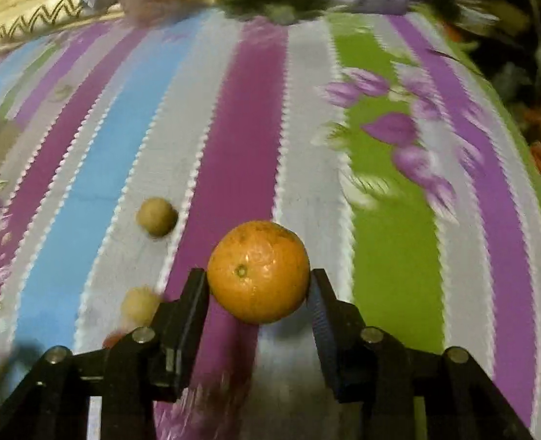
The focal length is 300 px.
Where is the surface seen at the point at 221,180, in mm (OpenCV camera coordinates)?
(-36, -29, 213)

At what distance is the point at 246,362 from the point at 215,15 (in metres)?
0.448

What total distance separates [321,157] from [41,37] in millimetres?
667

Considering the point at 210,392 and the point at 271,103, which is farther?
the point at 271,103

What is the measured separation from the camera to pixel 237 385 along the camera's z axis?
147mm

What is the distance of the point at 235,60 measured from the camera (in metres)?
0.289

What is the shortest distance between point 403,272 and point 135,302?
0.522 feet

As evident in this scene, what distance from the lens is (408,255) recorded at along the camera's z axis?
174mm

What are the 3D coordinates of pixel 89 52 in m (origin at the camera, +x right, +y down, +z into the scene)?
(-0.274, -0.254, 0.341)

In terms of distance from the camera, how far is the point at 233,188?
20.8cm

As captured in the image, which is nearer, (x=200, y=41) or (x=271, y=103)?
(x=271, y=103)

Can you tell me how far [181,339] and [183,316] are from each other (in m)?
0.011

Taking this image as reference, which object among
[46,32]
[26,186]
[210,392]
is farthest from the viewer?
[46,32]

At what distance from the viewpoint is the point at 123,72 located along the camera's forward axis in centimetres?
30.1

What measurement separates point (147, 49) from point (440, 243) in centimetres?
39.5

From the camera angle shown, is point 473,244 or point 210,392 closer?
point 210,392

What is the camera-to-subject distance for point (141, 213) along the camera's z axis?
18.7 centimetres

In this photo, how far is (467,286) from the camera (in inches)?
6.29

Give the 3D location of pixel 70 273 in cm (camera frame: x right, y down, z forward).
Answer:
(-14.4, 4.1, 17.9)

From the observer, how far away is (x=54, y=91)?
293 mm

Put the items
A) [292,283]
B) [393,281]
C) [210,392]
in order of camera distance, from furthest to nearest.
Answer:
[393,281]
[210,392]
[292,283]

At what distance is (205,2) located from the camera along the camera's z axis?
0.399 meters

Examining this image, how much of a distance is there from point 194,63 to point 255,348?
293 mm
